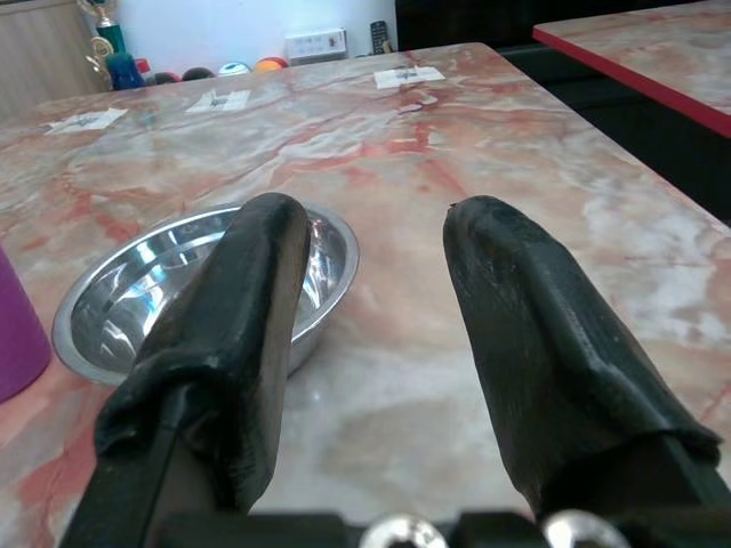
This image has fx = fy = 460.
Query: Is point (539, 35) nearer to the point the photo was taken from than point (374, 46)?
Result: Yes.
Query: Is point (394, 306) nearer to the point the photo was taken from than point (66, 482)?
Result: No.
Query: Is point (303, 468) nearer to the point the photo was taken from than point (474, 156)?
Result: Yes.
Query: Tell me the distance from the viewpoint to point (371, 467).
Result: It's roughly 7.1 inches from the lens.
Query: How distant is point (539, 35) from point (371, 467)?
Result: Around 33.6 inches.
Query: How far apart, point to point, are point (66, 482) and point (374, 46)?
Result: Estimated: 52.2 inches.
